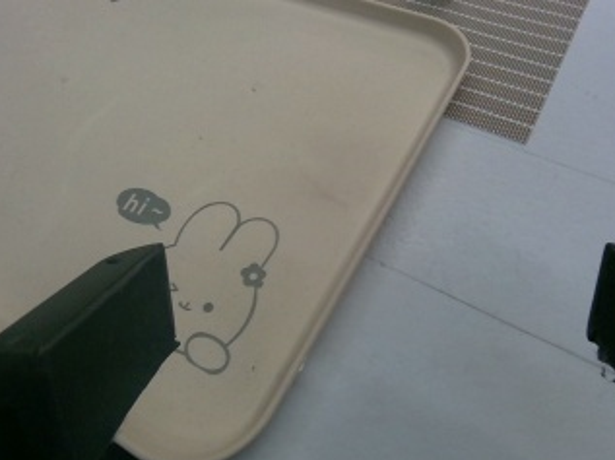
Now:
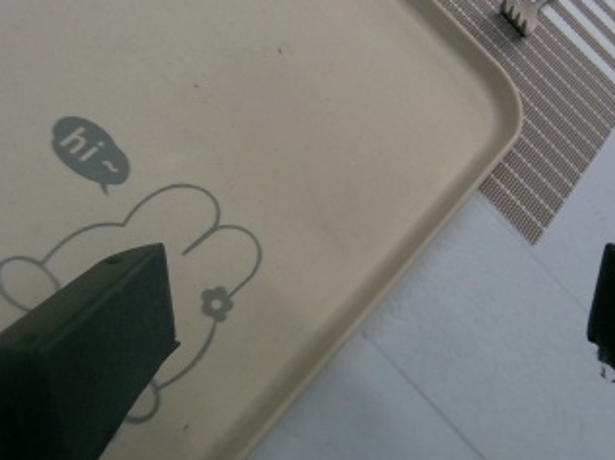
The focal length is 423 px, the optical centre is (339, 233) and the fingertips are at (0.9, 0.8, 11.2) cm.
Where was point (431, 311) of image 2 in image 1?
[438, 228]
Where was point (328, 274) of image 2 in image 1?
[335, 228]
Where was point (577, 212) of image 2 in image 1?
[564, 101]
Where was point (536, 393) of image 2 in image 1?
[570, 265]
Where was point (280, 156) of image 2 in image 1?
[273, 159]
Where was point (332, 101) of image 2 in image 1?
[303, 106]
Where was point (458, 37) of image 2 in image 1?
[394, 15]
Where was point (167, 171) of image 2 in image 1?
[196, 200]
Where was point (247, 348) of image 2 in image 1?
[285, 299]
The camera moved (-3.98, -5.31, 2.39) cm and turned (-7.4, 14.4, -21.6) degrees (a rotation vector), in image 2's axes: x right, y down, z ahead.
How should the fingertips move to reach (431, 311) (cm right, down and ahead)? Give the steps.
In image 1: (438, 228)
Lens distortion: small
Without the rotation = (438, 228) rotated by (7.4, -14.4, 21.6) degrees = (338, 191)
Disparity in y = 191 - 311 = -120 px
Pixels from centre = 191 - 233 = -42 px
Depth = (focal length · move down - pixels from centre · move ahead) / disparity = (423 · (-5.31) - (-42) · 2.39) / (-120) = (-2246.13 - (-100.38)) / (-120) = -2145.75 / (-120) = 17.9 cm
Right of the camera = (x - centre x) · depth / focal length = (431 - 339) · 17.9 / 423 = 3.9 cm
Down from the camera = (y - centre y) · depth / focal length = (311 - 233) · 17.9 / 423 = 3.3 cm
Offset = (right, down, depth) - fingertips = (3.9, 3.3, 17.9) - (0.9, 0.8, 11.2) = (3.0, 2.5, 6.7) cm
Would the fingertips close on that exact spot? no
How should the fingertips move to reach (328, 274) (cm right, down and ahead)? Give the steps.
In image 1: (335, 228)
Lens distortion: small
Without the rotation = (335, 228) rotated by (7.4, -14.4, 21.6) degrees = (241, 151)
Disparity in y = 151 - 274 = -123 px
Pixels from centre = 151 - 233 = -82 px
Depth = (focal length · move down - pixels from centre · move ahead) / disparity = (423 · (-5.31) - (-82) · 2.39) / (-123) = (-2246.13 - (-195.98)) / (-123) = -2050.15 / (-123) = 16.7 cm
Right of the camera = (x - centre x) · depth / focal length = (328 - 339) · 16.7 / 423 = -0.4 cm
Down from the camera = (y - centre y) · depth / focal length = (274 - 233) · 16.7 / 423 = 1.6 cm
Offset = (right, down, depth) - fingertips = (-0.4, 1.6, 16.7) - (0.9, 0.8, 11.2) = (-1.3, 0.8, 5.5) cm
Would the fingertips close on that exact spot? no
